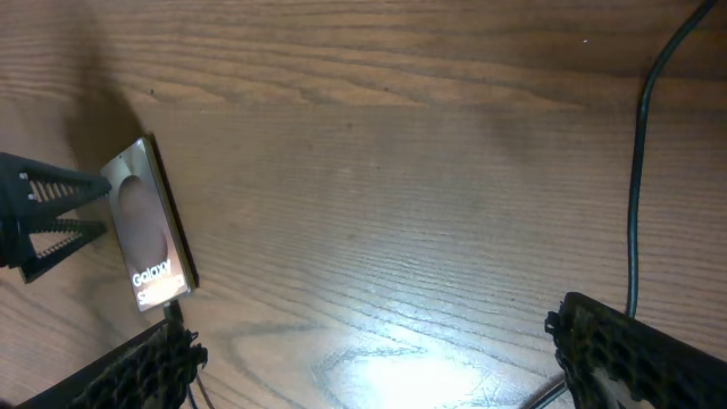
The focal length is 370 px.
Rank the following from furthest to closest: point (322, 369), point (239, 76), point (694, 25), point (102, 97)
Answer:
1. point (102, 97)
2. point (239, 76)
3. point (322, 369)
4. point (694, 25)

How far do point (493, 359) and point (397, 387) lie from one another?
7.5 centimetres

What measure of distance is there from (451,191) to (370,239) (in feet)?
0.230

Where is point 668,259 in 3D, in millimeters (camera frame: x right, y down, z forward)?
(181, 33, 215)

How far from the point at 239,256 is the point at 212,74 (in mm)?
169

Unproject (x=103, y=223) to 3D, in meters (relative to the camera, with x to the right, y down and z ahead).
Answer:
(-0.275, 0.022, 0.392)

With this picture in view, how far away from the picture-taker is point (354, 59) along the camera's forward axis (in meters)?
0.288

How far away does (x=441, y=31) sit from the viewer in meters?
0.264

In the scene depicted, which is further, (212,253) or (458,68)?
(212,253)

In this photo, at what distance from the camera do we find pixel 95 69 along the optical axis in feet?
1.309

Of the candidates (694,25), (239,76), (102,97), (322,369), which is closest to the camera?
(694,25)

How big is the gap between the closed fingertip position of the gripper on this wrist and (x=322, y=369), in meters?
0.227

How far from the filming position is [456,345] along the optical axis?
259 millimetres

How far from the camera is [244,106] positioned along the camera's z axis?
326 millimetres

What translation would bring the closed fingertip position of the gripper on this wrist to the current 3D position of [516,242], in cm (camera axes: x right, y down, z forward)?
(10.4, -0.8, 15.0)

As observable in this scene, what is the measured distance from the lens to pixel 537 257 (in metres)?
0.240

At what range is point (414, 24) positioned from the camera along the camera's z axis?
27.1 cm

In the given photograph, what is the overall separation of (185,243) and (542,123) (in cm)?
31.9

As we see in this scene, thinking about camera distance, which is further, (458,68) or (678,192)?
(458,68)

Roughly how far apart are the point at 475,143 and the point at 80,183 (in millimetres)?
337

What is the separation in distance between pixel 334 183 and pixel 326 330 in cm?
11.8

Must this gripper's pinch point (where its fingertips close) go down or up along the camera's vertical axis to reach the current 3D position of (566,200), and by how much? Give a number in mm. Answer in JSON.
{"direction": "up", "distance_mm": 36}

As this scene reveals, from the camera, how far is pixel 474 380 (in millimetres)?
254

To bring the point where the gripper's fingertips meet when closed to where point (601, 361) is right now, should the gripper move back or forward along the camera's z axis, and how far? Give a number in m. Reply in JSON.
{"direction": "back", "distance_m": 0.020}

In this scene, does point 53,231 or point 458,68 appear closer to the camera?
point 458,68

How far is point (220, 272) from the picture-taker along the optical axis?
13.14 inches

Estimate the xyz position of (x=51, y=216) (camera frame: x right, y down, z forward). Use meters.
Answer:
(-0.250, 0.011, 0.295)
